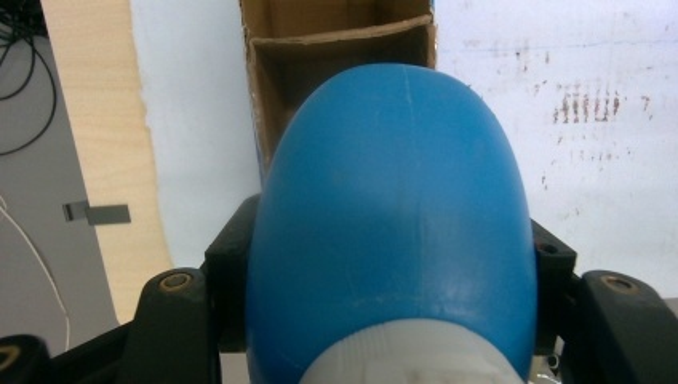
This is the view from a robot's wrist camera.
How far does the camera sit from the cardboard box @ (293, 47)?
About 0.203 m
